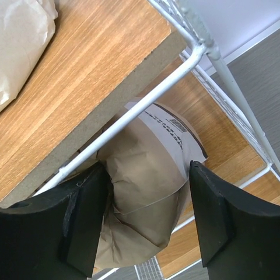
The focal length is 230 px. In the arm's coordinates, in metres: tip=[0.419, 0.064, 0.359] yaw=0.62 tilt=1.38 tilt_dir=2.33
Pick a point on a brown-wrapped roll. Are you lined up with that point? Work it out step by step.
Brown-wrapped roll: pixel (151, 199)
Where the gripper would land if lowered straight down: (147, 167)
Gap right in the picture ≈ 0.015 m
Gap up in the picture ≈ -0.025 m
Picture right, in the arm's axes = (cos(yaw), sin(yaw)) = (cos(0.62), sin(0.62)) = (0.814, 0.581)
Picture up, in the arm's axes = (-sin(yaw), cos(yaw)) = (-0.581, 0.814)
Move = gap right × picture right + gap up × picture up = 0.015 × (0.814, 0.581) + (-0.025) × (-0.581, 0.814) = (0.027, -0.012) m
Goal = tip + move = (0.419, 0.064) + (0.027, -0.012) = (0.446, 0.052) m
Length of the move = √(0.027² + (-0.012)²) = 0.030 m
Lined up (within 0.02 m)? 0.030 ≥ 0.02, so no
